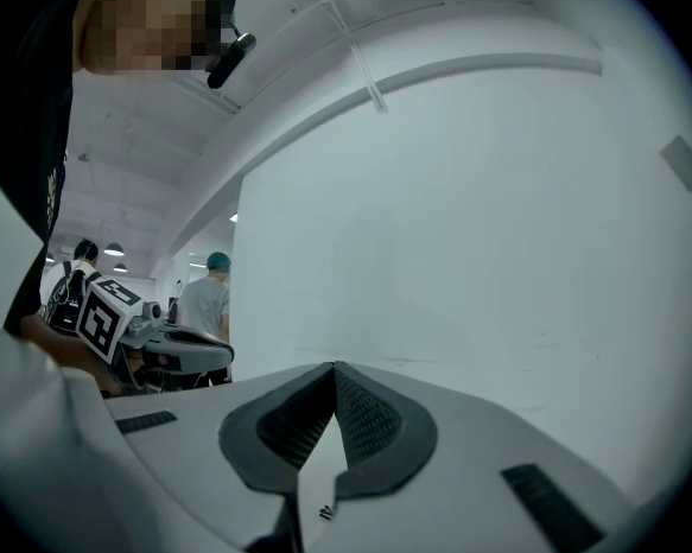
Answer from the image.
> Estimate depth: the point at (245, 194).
102.8 centimetres
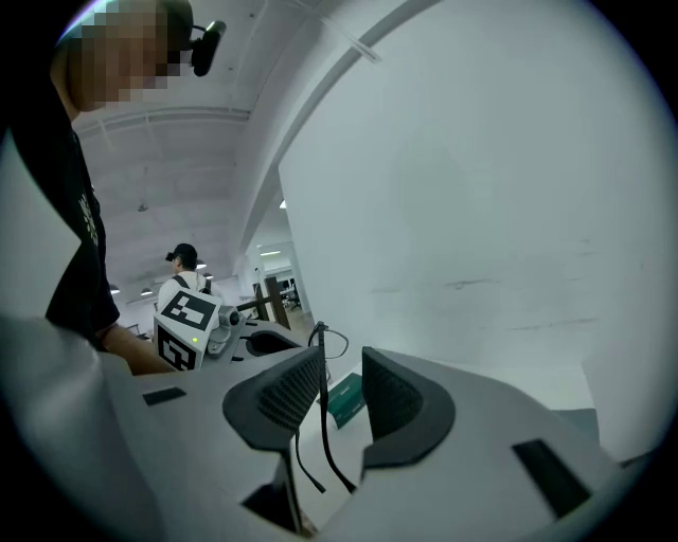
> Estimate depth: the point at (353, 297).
79.4 centimetres
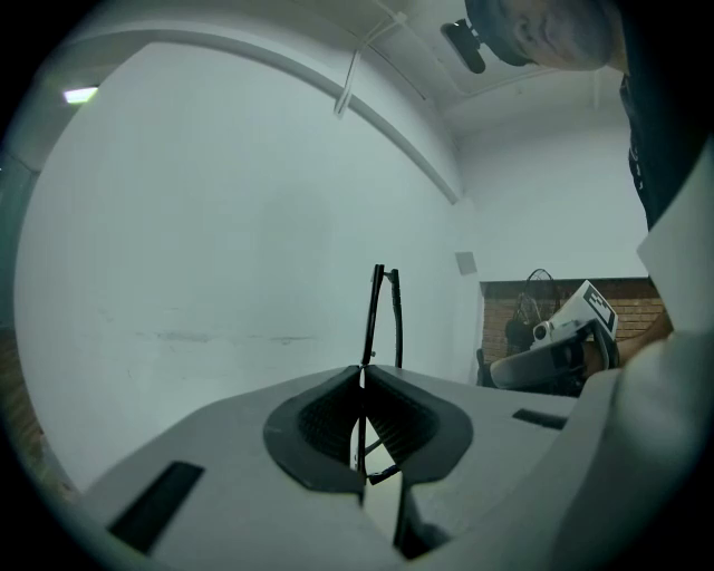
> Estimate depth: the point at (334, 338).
57.2 centimetres
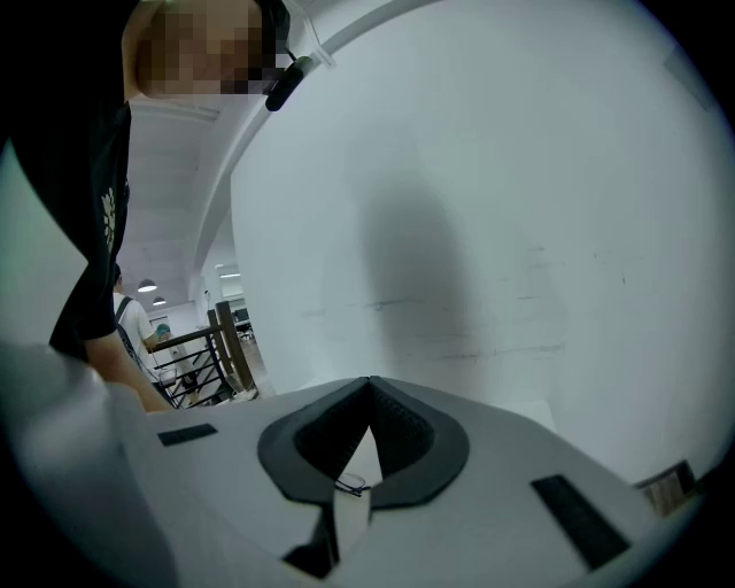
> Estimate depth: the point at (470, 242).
31.7 centimetres
